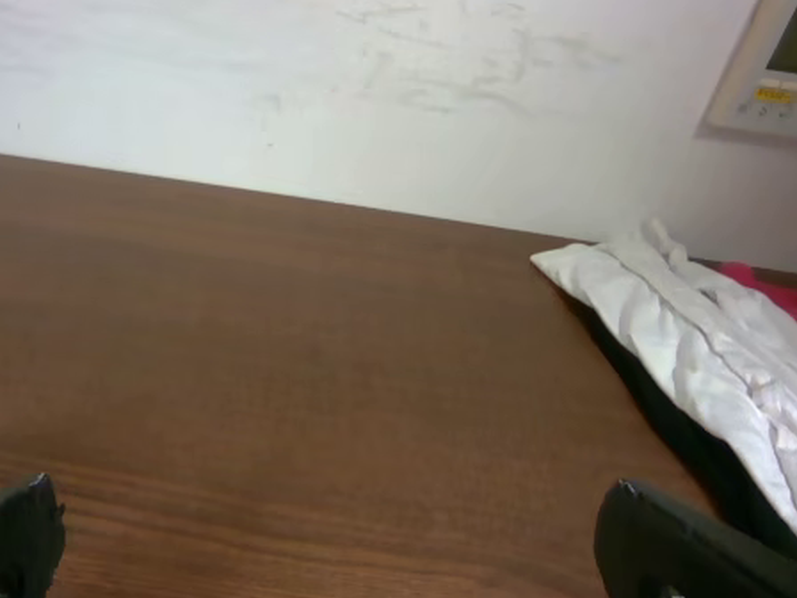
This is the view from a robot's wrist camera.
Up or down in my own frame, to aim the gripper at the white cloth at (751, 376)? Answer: Down.
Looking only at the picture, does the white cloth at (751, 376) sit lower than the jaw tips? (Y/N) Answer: N.
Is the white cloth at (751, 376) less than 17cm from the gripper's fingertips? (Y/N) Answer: N.
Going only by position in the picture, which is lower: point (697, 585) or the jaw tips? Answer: Point (697, 585).
